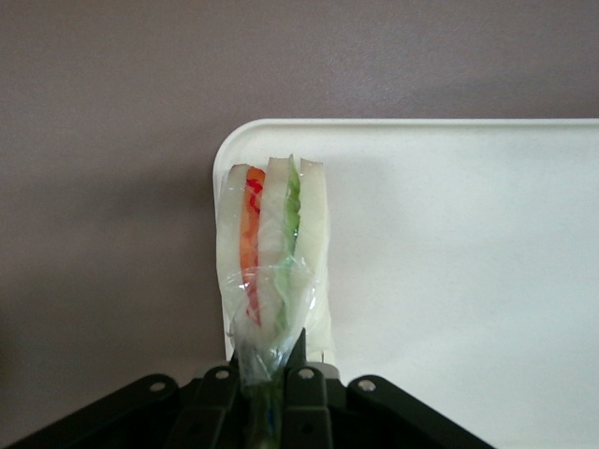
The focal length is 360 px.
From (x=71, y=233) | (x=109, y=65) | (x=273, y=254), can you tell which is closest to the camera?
(x=273, y=254)

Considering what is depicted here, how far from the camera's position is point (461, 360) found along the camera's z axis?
267 mm

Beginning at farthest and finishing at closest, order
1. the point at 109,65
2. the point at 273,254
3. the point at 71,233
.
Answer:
the point at 71,233, the point at 109,65, the point at 273,254

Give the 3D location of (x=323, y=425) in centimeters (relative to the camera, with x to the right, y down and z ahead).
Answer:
(0.5, 4.7, 8.7)

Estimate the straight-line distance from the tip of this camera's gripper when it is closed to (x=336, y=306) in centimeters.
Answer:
9.5

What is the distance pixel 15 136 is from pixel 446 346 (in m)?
0.319

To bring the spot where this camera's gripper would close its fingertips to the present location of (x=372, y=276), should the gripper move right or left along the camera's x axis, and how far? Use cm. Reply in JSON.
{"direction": "right", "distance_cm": 6.0}

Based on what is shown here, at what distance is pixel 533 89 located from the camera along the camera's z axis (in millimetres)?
219

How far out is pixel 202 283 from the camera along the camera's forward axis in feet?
0.822

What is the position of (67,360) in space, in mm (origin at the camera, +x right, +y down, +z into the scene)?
(-172, 97, 266)

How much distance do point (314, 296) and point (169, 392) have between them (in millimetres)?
65

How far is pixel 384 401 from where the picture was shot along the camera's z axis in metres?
0.102

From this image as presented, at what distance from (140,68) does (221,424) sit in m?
0.204

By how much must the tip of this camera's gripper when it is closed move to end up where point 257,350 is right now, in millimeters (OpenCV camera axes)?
(-4, -9, -34)

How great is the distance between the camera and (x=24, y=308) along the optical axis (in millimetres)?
253

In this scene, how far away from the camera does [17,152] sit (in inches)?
8.84

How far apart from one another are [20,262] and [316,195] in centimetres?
21.7

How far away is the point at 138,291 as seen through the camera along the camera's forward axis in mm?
251

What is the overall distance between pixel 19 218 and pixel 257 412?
0.717 feet

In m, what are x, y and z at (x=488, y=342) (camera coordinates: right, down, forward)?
(0.136, 0.083, 0.264)

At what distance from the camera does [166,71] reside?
0.213m

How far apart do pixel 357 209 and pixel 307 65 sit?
0.302 feet

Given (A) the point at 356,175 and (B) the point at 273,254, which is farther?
(A) the point at 356,175

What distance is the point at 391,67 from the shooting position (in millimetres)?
215

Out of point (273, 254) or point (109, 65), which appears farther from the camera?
point (109, 65)

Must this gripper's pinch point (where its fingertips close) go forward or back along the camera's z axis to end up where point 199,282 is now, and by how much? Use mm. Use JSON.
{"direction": "forward", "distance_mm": 87}

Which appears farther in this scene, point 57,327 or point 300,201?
point 57,327
